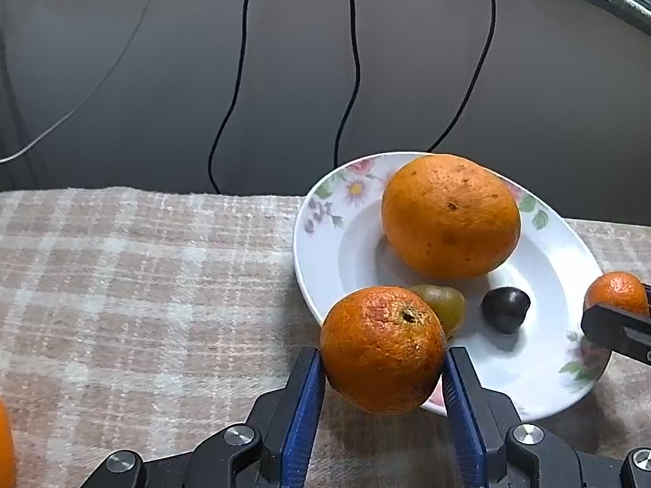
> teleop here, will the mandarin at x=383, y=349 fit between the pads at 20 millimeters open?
Nope.
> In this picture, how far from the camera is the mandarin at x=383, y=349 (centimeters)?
It's 10.3 centimeters away.
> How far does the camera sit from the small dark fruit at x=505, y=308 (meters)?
It's 0.197 meters away.
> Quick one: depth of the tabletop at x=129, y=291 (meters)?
It's about 0.173 meters away.
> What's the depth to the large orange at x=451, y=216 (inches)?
I'd say 7.2 inches.
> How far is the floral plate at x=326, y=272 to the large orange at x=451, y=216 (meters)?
Roughly 0.062 meters in a straight line.
